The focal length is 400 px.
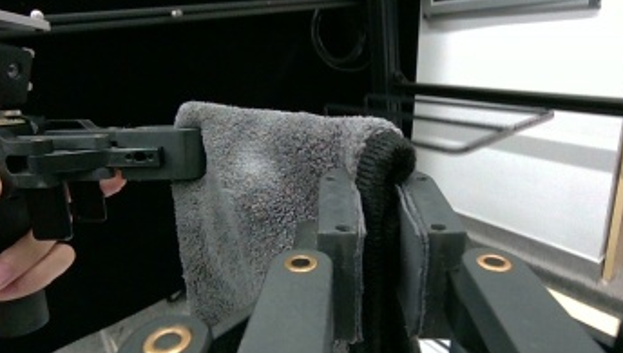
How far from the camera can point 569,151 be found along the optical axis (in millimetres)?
1259

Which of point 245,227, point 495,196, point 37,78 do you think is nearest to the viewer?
point 245,227

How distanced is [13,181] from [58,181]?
1.6cm

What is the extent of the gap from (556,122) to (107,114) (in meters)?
1.398

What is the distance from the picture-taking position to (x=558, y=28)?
3.823 feet

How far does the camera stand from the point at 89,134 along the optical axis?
191 mm

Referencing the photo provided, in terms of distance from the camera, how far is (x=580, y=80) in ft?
3.803

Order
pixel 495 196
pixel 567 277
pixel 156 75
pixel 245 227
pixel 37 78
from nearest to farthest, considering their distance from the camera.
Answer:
pixel 245 227 < pixel 37 78 < pixel 156 75 < pixel 567 277 < pixel 495 196

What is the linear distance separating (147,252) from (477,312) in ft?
4.616

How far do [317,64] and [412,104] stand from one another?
1.319 ft

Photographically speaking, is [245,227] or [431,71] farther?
[431,71]

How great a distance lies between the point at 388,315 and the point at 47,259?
19.6cm

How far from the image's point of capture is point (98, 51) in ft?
3.496

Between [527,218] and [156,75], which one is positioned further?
[527,218]

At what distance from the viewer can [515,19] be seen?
1260 mm

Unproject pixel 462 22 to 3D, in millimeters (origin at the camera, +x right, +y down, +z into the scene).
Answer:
(560, -570, 1414)

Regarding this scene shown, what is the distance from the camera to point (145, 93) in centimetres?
116.3

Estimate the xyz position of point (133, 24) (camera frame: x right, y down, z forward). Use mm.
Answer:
(-441, -378, 1003)

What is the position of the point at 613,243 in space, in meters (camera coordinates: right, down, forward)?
(1.014, 0.226, 1.249)

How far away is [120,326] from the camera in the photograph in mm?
1447

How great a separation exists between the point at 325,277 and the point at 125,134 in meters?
0.156

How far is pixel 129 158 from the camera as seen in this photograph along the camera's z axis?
0.186 metres

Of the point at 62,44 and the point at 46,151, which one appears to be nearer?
the point at 46,151
